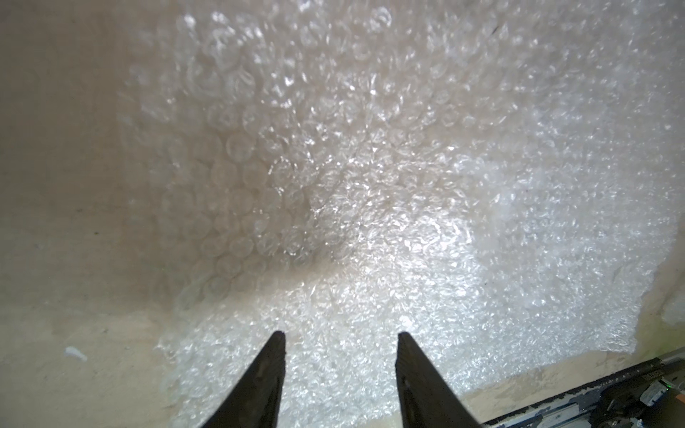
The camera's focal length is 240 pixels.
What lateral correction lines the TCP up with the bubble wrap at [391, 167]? 1.0 in right
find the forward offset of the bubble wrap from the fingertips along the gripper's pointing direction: 2.0 in
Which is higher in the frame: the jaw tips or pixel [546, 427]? The jaw tips
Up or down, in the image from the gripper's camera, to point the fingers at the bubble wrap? Up
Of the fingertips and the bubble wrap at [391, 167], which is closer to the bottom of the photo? The fingertips
